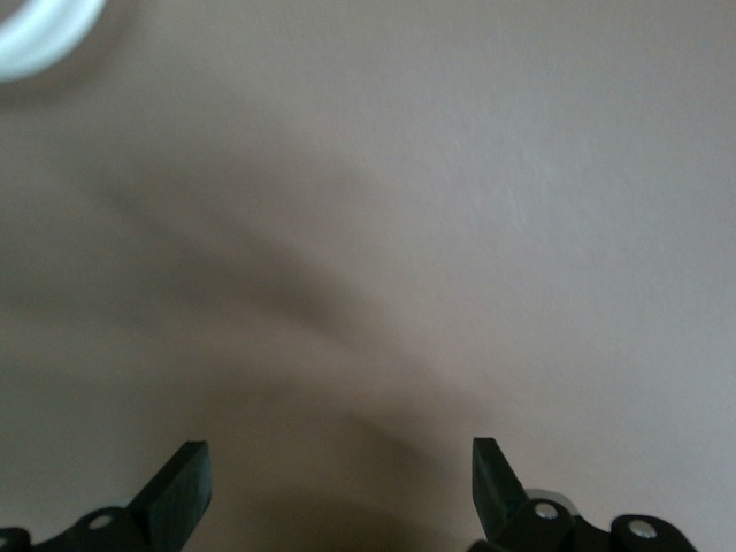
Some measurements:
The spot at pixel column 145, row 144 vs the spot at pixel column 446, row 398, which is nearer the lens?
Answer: The spot at pixel column 145, row 144 is nearer the lens.
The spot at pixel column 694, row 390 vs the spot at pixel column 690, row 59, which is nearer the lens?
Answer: The spot at pixel column 690, row 59 is nearer the lens.
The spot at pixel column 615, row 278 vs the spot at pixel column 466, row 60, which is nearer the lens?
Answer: The spot at pixel column 466, row 60 is nearer the lens.
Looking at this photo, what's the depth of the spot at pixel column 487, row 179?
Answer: Estimated at 233 mm.
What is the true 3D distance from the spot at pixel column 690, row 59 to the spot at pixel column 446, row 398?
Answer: 220 mm or so.
